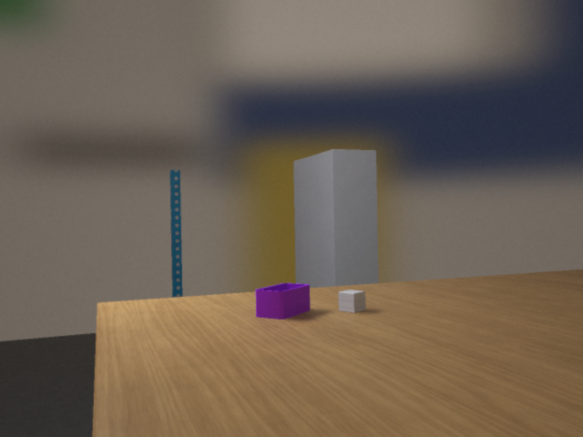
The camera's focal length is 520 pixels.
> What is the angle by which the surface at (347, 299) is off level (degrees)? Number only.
90
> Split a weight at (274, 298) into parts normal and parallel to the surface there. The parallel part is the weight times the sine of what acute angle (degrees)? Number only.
90
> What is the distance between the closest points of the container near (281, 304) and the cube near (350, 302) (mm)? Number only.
44
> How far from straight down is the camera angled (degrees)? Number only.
90
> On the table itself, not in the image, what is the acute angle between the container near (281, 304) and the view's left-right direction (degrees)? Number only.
60
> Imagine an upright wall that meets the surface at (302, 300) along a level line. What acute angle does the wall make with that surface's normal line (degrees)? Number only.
90
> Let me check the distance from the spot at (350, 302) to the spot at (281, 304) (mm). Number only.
109
